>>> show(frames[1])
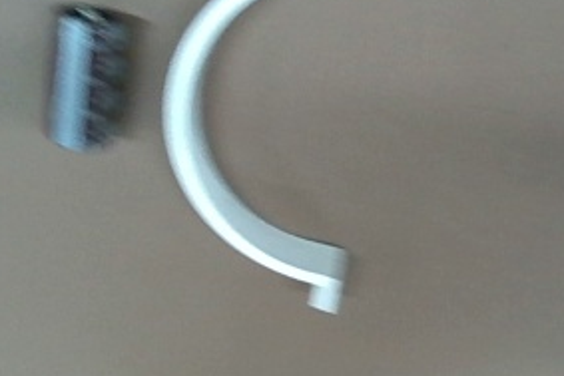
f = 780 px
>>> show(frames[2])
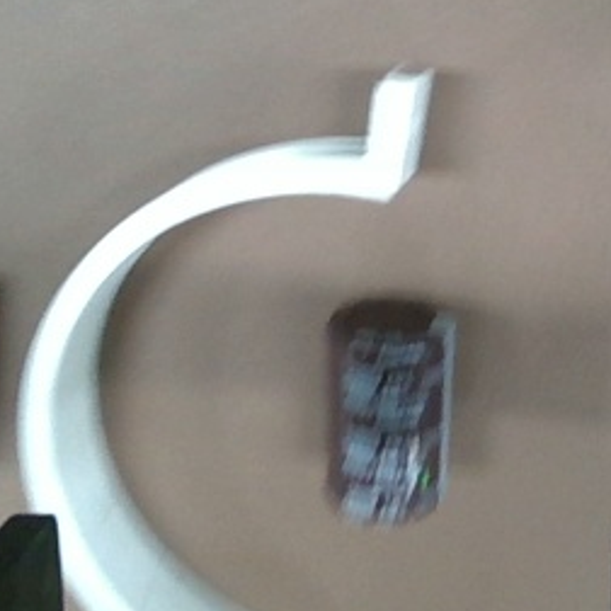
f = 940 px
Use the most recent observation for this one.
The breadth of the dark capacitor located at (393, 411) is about 3.1 cm.
